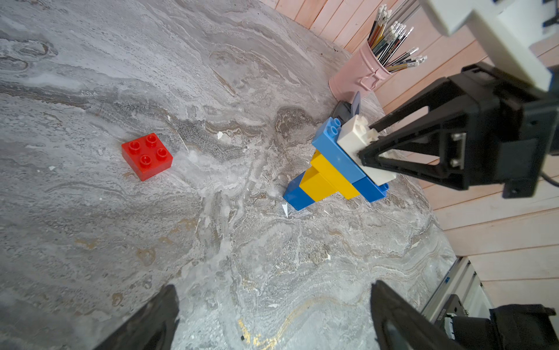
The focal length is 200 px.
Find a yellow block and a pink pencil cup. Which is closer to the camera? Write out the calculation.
Yellow block: at (321, 164), depth ~ 20.9 cm
Pink pencil cup: at (362, 72), depth ~ 43.1 cm
Depths: 20.9 < 43.1
Closer: yellow block
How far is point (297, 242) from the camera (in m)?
0.264
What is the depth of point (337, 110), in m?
0.445
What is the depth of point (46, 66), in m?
0.185
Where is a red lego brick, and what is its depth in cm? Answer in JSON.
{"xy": [146, 155], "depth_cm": 18.1}
